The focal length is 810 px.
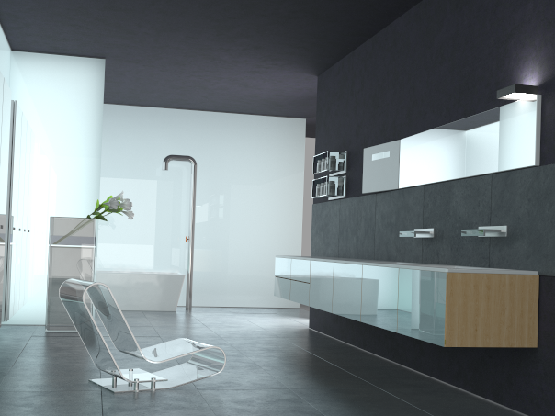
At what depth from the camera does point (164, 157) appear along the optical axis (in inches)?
614

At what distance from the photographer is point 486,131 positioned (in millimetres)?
6777

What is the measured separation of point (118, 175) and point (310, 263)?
6.99m

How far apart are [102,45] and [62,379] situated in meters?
5.37

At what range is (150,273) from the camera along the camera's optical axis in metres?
15.2

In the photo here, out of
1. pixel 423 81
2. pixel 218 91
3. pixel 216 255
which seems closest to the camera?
pixel 423 81

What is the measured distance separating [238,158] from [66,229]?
5.74m

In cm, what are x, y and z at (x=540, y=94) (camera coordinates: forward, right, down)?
(604, 196, -85)

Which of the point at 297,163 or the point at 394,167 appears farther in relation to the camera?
the point at 297,163

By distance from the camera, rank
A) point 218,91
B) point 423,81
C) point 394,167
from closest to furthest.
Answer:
point 423,81
point 394,167
point 218,91

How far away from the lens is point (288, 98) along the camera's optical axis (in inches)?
560

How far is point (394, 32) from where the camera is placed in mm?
9160

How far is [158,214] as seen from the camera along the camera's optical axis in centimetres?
1552

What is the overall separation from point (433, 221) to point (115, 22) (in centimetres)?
457

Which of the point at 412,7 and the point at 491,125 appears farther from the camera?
the point at 412,7

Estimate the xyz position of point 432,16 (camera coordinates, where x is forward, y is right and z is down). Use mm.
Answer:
(8128, 1545, -1913)

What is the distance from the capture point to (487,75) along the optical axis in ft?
22.6

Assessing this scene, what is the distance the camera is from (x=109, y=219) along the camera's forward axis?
603 inches

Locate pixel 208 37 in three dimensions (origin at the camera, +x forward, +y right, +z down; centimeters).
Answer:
(1025, -86, -213)

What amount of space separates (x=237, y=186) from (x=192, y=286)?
7.34ft

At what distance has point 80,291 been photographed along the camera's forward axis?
20.9 ft

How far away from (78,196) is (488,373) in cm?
681

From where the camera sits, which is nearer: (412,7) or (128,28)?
(412,7)
